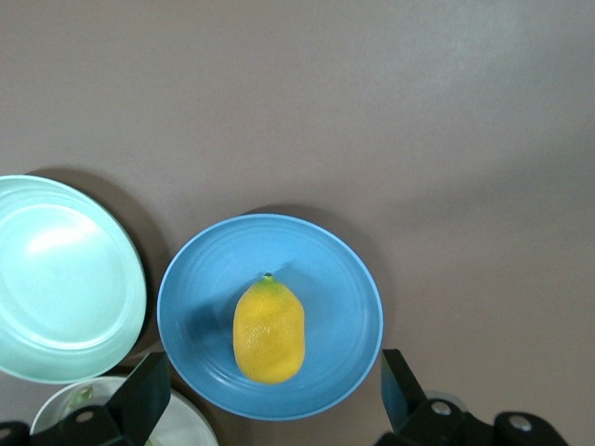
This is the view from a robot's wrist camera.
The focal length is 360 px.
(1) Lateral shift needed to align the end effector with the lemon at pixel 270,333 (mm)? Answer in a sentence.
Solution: Compared with the fingertips, the lemon at pixel 270,333 sits off to the side by 11 millimeters left.
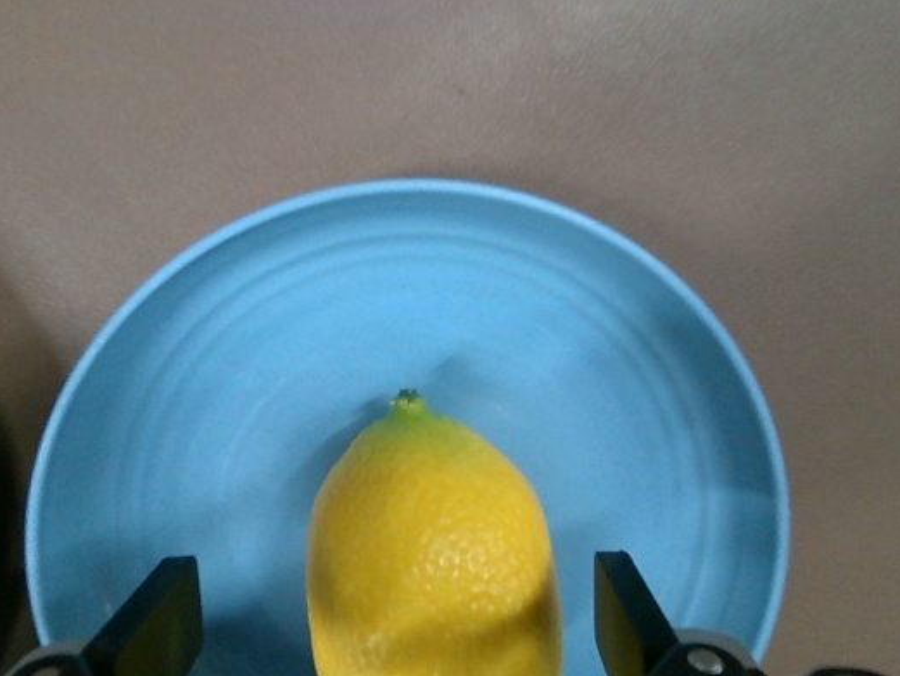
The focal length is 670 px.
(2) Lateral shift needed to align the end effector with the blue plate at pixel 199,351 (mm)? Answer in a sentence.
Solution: Compared with the fingertips, the blue plate at pixel 199,351 sits off to the side by 50 millimeters left.
